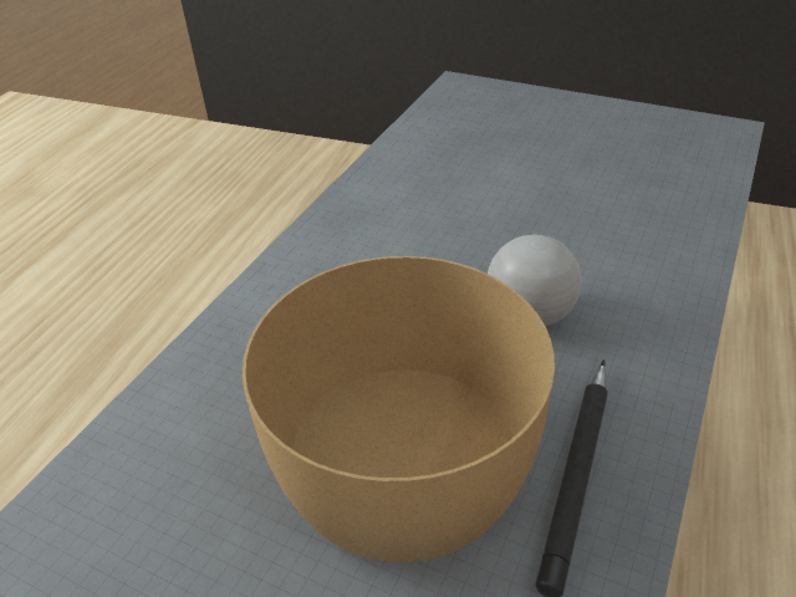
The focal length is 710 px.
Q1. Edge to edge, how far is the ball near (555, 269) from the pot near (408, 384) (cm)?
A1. approximately 3.7 cm

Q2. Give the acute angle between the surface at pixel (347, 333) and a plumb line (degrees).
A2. approximately 8 degrees

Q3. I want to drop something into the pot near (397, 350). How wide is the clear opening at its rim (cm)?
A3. approximately 13.7 cm

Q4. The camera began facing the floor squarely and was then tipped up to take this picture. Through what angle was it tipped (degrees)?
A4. approximately 49 degrees

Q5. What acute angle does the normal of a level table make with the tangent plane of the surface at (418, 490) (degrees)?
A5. approximately 0 degrees

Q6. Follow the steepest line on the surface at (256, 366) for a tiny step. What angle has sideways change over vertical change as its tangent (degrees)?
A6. approximately 1 degree

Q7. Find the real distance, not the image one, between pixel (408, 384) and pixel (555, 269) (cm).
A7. approximately 10.7 cm

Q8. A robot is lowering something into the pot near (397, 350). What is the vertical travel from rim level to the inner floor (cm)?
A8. approximately 7.6 cm

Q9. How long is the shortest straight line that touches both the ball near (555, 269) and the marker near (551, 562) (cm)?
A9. approximately 3.4 cm

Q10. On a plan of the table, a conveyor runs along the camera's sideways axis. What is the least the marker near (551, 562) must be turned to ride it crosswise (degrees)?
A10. approximately 23 degrees

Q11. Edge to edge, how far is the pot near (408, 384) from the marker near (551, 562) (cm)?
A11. approximately 1.8 cm

